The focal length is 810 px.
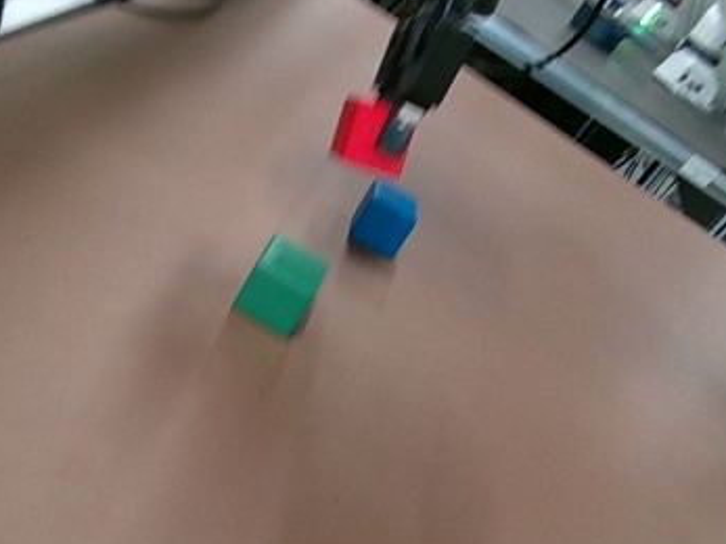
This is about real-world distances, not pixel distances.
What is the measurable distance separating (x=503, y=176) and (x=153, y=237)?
666 millimetres

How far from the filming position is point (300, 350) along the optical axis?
617mm

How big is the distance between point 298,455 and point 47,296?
0.19m

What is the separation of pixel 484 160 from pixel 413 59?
0.64 meters

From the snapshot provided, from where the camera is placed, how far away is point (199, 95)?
0.87 m

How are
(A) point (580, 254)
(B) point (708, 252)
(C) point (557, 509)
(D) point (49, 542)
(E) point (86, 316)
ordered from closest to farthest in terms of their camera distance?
(D) point (49, 542) → (E) point (86, 316) → (C) point (557, 509) → (A) point (580, 254) → (B) point (708, 252)

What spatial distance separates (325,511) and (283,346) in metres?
0.15

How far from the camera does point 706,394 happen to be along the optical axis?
37.91 inches

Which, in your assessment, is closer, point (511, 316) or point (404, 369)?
point (404, 369)

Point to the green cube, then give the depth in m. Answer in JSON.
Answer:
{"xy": [279, 285], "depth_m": 0.590}

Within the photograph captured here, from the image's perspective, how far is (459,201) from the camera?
3.351 ft

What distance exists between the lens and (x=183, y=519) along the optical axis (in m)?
0.44

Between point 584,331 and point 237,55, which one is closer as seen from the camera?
point 584,331

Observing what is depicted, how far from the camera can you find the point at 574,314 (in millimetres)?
938

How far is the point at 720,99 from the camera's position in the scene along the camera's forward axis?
2.61 metres

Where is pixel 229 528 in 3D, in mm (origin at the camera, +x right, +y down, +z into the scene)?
(-77, 147, 451)

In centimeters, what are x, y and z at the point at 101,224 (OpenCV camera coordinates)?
(-19.8, -3.5, 61.0)

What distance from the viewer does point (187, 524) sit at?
0.44 m
